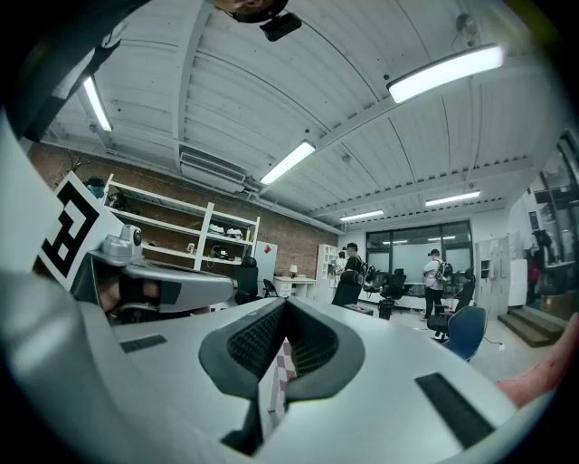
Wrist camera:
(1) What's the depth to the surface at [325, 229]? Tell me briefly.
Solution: 5.21 m, roughly.
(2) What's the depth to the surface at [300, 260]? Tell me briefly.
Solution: 4.41 m, roughly.
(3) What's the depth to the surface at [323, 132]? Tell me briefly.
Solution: 1.67 m, roughly.
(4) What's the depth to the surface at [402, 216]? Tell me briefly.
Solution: 3.85 m, roughly.
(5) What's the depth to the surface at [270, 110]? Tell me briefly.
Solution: 1.41 m, roughly.
